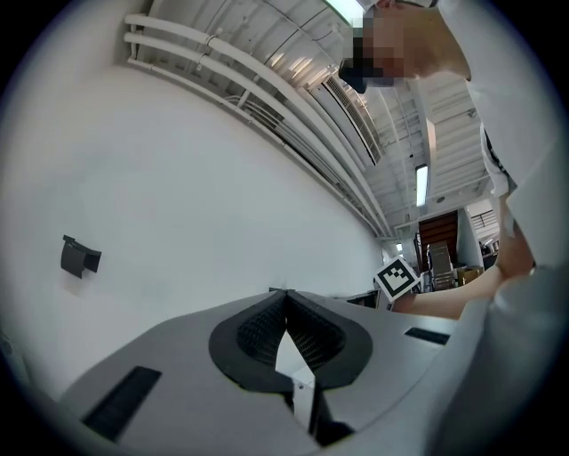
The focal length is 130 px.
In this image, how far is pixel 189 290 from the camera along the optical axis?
62.2 cm

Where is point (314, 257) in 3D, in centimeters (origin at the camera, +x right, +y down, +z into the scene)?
(34.3, 36.5, 147.8)

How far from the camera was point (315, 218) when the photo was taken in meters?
1.704

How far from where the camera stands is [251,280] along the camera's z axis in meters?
0.902

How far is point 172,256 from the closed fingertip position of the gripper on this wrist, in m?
0.814

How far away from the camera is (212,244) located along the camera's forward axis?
78.9 cm

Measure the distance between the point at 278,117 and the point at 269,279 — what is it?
1.737m

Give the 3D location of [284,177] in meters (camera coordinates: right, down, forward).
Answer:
(0.010, -0.560, 1.501)

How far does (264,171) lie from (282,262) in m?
0.905

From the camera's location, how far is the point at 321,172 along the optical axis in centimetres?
208.4

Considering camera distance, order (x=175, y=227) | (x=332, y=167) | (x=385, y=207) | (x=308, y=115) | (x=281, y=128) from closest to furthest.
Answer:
(x=175, y=227) < (x=308, y=115) < (x=281, y=128) < (x=332, y=167) < (x=385, y=207)

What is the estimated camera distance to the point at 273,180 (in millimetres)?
1352

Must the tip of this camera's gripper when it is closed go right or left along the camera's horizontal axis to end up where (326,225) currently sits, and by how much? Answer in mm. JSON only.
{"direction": "right", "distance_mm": 604}

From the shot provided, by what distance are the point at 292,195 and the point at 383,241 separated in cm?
539.5

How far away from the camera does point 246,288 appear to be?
86.4cm

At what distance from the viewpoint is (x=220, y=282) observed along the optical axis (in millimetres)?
757

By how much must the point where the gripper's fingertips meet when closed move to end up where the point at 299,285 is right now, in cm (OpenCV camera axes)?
(13.5, 51.4, 109.3)

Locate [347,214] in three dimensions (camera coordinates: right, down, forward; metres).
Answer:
(1.312, -0.243, 2.624)

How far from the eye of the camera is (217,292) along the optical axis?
0.725 metres

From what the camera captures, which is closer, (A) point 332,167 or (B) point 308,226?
(B) point 308,226

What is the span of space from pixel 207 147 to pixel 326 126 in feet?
4.179

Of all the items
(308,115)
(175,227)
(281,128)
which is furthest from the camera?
(281,128)

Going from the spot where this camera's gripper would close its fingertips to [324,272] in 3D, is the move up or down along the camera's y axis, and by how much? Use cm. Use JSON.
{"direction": "down", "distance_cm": 51.5}

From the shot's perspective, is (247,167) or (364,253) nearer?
(247,167)

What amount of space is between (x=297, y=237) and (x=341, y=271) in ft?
3.455

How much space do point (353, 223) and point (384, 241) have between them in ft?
11.599
